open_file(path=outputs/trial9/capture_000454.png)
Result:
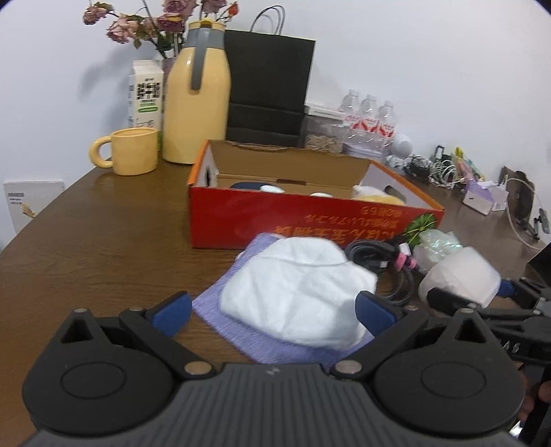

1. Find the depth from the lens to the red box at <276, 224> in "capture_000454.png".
around 261mm
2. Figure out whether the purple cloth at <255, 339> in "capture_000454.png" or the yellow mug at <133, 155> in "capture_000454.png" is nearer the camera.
the purple cloth
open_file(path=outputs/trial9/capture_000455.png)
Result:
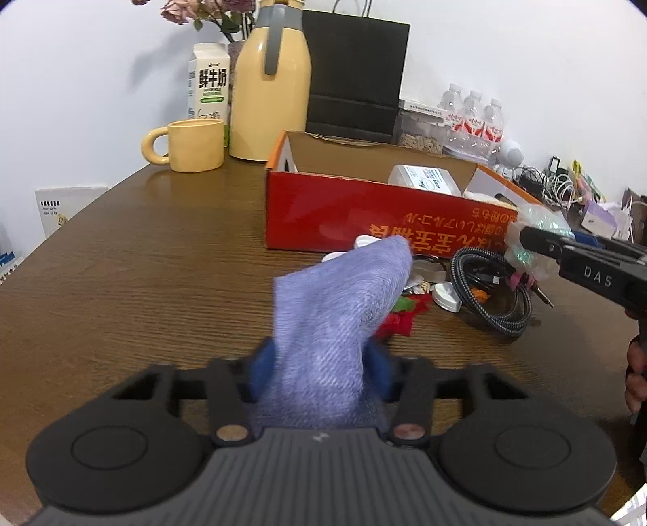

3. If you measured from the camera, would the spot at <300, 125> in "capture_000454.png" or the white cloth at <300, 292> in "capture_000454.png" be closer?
the white cloth at <300, 292> in "capture_000454.png"
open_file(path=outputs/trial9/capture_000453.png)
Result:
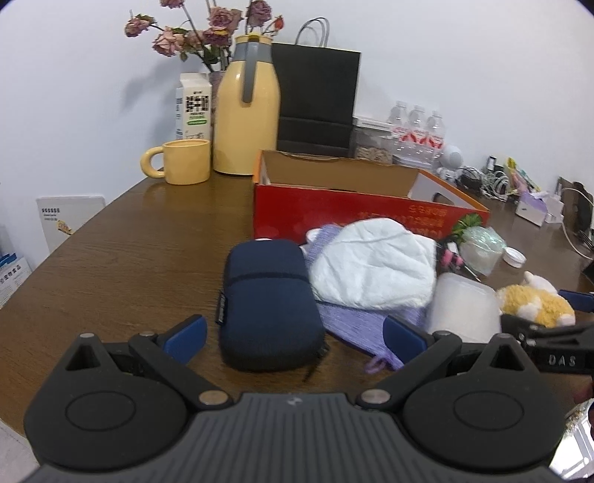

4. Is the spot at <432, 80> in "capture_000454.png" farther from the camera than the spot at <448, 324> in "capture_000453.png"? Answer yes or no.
yes
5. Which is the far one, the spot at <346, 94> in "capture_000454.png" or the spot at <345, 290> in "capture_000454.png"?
the spot at <346, 94> in "capture_000454.png"
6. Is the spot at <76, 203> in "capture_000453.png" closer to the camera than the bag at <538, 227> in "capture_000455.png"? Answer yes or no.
no
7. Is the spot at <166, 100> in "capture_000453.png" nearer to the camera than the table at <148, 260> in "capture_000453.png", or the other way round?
the table at <148, 260> in "capture_000453.png"
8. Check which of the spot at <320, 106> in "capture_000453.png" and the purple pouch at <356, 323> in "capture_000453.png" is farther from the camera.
the spot at <320, 106> in "capture_000453.png"
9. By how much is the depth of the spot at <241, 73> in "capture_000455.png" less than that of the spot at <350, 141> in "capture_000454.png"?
295mm
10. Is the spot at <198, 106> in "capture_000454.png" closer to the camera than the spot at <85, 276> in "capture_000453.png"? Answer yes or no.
no
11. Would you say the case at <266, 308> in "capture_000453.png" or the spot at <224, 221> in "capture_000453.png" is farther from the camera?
the spot at <224, 221> in "capture_000453.png"
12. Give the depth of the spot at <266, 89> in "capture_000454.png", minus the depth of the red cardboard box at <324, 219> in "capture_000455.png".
326mm
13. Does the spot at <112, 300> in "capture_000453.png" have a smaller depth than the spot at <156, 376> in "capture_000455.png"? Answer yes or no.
no
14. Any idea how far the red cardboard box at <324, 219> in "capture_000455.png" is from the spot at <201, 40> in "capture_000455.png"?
around 687mm
